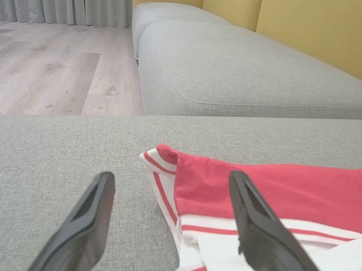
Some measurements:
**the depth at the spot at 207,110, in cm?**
About 56.3cm.

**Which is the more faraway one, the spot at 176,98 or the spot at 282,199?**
The spot at 176,98.

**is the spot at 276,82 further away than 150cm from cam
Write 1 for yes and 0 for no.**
0

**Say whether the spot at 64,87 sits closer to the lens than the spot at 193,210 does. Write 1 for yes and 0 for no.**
0

